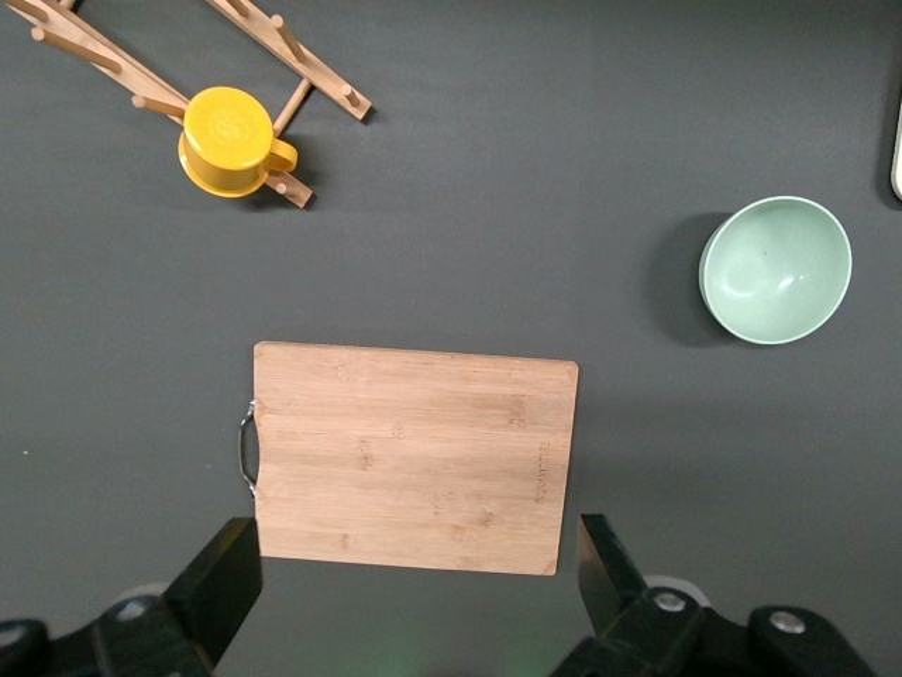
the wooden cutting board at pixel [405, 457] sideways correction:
Left: 4.3 cm.
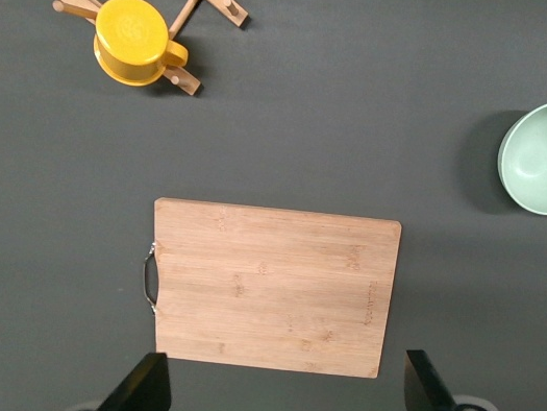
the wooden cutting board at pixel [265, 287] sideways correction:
Left: 5.9 cm.
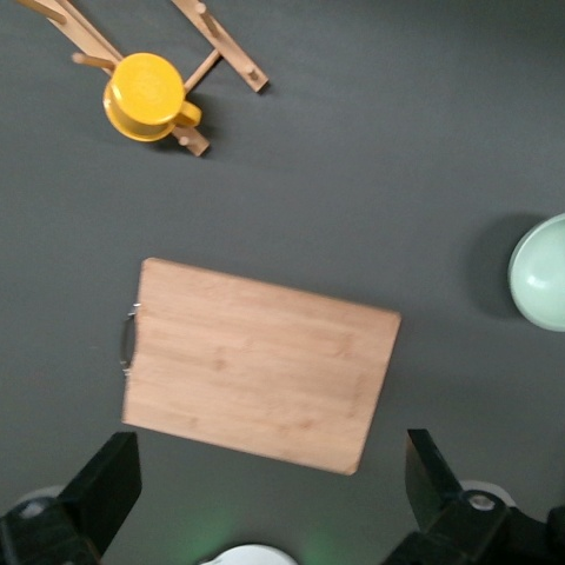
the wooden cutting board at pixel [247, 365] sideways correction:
Left: 6.3 cm.
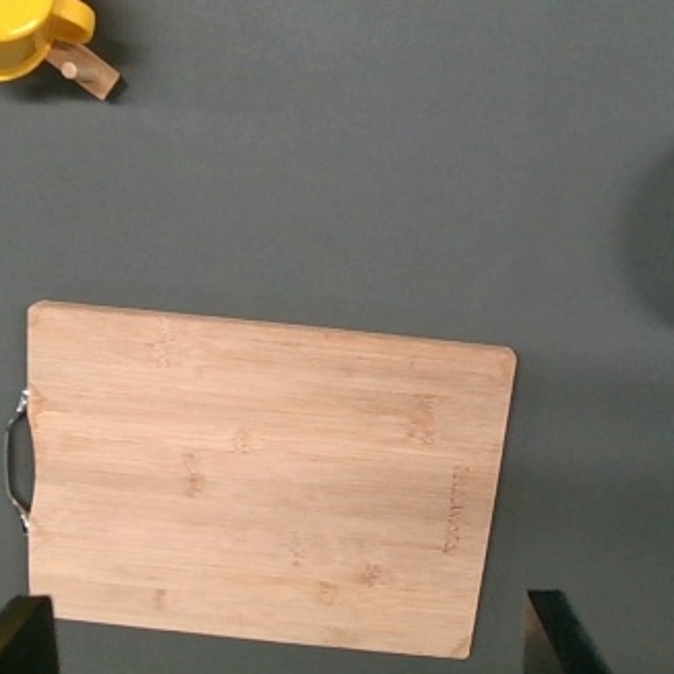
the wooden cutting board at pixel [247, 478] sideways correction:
Left: 5.9 cm.
